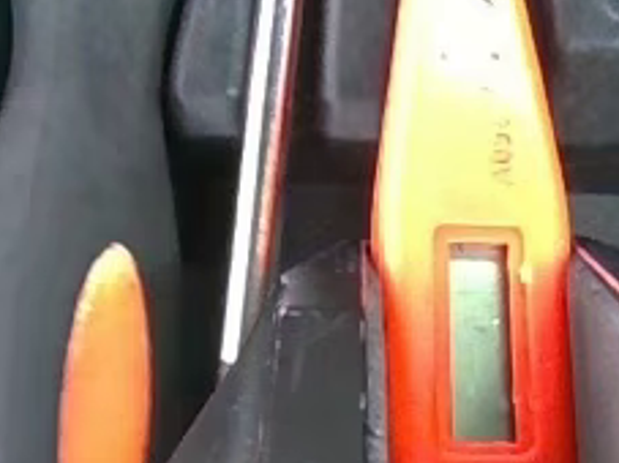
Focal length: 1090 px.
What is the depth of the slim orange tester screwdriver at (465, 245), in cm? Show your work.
Physical span ≈ 1.6 cm
Endpoints: (374, 247), (568, 243)
Span in the image = √((568 - 374)² + (247 - 243)²) = 194 px
Depth = focal length · physical span / span in the image = 1090 · 1.6 / 194 = 9.0 cm
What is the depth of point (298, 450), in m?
0.068
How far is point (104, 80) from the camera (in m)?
0.112
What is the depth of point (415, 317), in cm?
8.9
